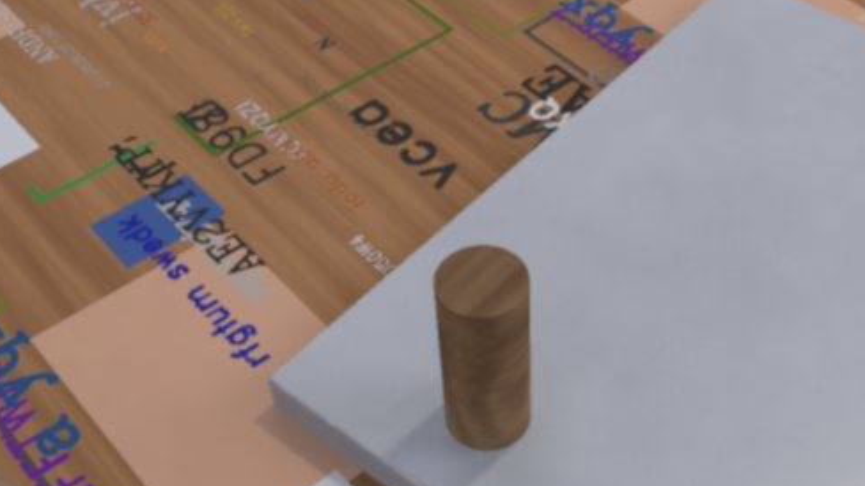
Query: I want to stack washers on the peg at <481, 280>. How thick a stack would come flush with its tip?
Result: 0.049 metres
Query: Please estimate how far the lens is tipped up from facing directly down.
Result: 43°
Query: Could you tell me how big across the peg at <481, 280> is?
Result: 0.021 metres
